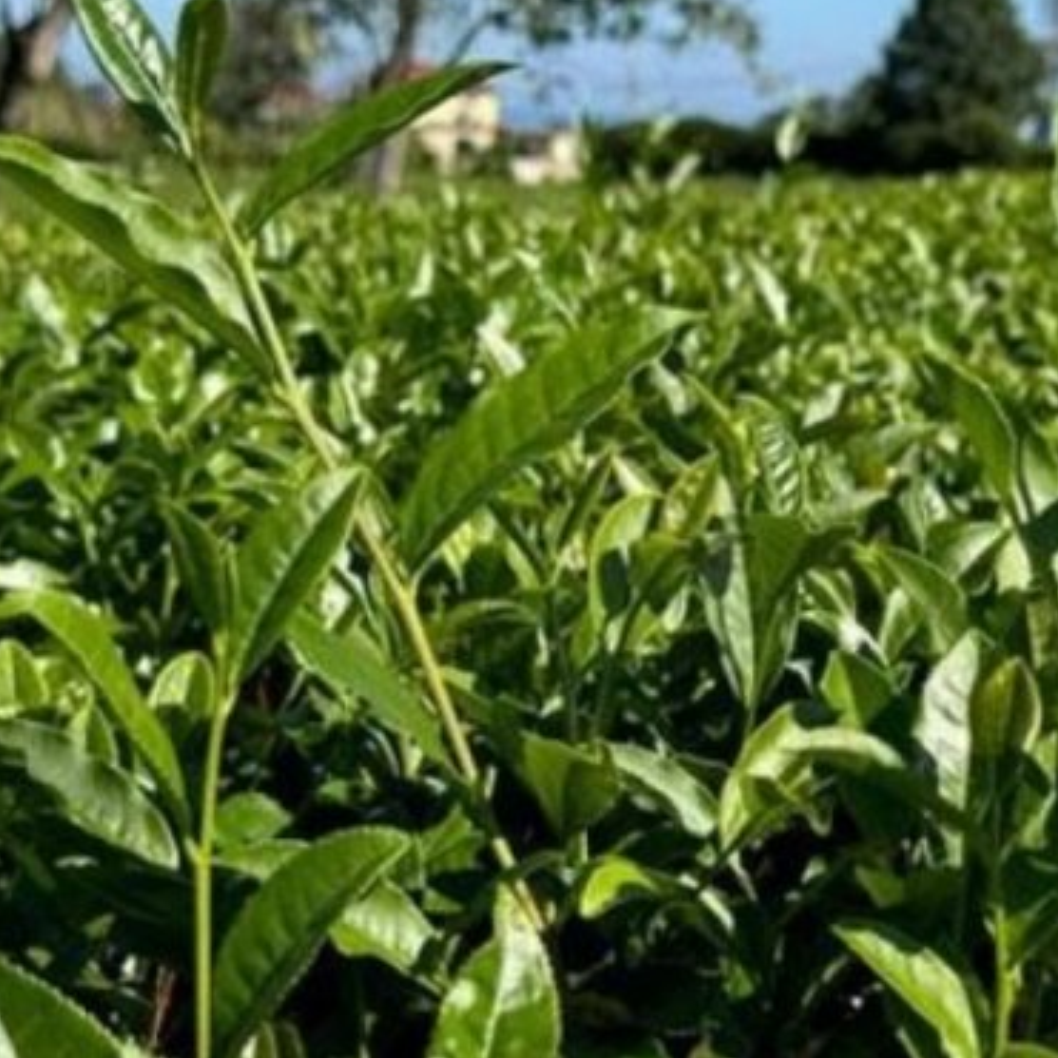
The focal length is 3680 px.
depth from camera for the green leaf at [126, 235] 773 mm.
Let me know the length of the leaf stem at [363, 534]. 185 mm.
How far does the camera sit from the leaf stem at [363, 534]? 823 mm.
